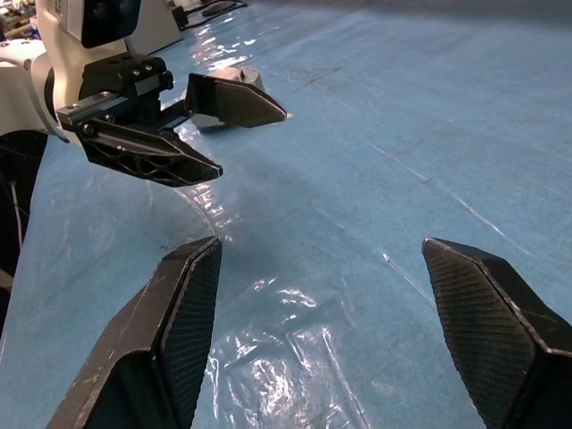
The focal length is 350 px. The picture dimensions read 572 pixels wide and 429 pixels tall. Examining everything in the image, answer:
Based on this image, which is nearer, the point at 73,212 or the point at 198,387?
the point at 198,387

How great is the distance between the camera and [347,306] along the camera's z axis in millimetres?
183

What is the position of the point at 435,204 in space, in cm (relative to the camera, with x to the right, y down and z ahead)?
(9.3, -0.8, 21.6)

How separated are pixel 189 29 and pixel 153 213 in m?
0.695

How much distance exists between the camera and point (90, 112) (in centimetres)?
18.1

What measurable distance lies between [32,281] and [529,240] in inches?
13.57

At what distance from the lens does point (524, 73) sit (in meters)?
0.295

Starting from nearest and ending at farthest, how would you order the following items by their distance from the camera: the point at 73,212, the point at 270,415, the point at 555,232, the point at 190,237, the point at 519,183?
the point at 270,415
the point at 555,232
the point at 519,183
the point at 190,237
the point at 73,212

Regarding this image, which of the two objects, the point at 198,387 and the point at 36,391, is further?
the point at 36,391

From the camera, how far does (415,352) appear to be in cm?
15.7

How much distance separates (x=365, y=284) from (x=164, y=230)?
16.5 cm

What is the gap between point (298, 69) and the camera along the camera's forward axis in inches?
17.53

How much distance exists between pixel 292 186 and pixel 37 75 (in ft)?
0.588

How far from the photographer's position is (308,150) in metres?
0.300

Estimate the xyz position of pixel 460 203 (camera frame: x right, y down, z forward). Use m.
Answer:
(0.106, -0.009, 0.211)

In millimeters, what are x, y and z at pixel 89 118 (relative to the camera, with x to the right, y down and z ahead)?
(-98, -50, 177)

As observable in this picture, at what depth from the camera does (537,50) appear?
1.036ft

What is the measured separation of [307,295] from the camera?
7.67 inches

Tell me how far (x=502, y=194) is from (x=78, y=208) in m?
0.360

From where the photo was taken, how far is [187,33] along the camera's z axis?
809mm

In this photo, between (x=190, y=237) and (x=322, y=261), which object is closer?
(x=322, y=261)

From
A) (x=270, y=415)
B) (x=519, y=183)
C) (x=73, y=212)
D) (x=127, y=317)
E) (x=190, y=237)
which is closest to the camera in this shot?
(x=127, y=317)

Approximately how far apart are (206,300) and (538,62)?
0.355 m
